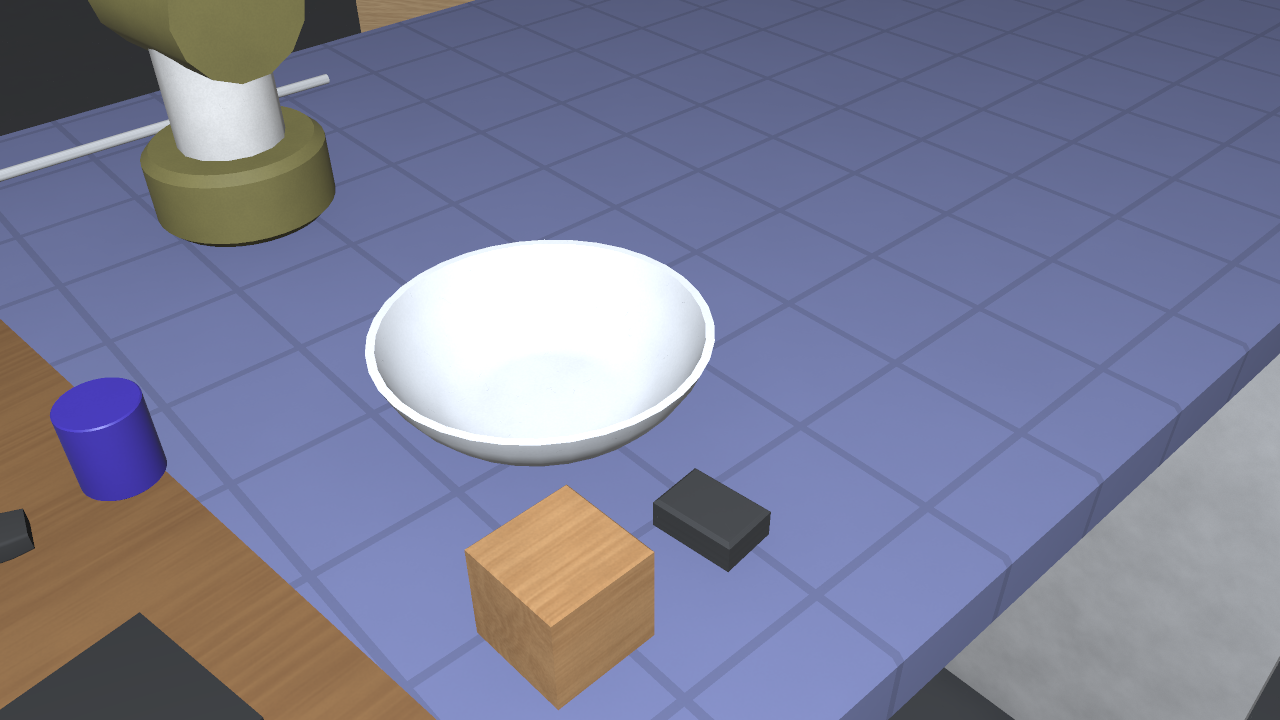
The scene depth at the bowl at pixel (x=540, y=350) is 0.407 metres.
Looking through the camera, the cylinder at pixel (x=109, y=438) is about 0.336 metres away.
Out of the block at pixel (x=711, y=519) and the cube at pixel (x=562, y=593), closest to the camera is the cube.
The photo places pixel (x=1071, y=558) at a depth of 1.170 metres.
The distance from the cylinder at pixel (x=109, y=438) to pixel (x=650, y=6) is 0.484 metres.
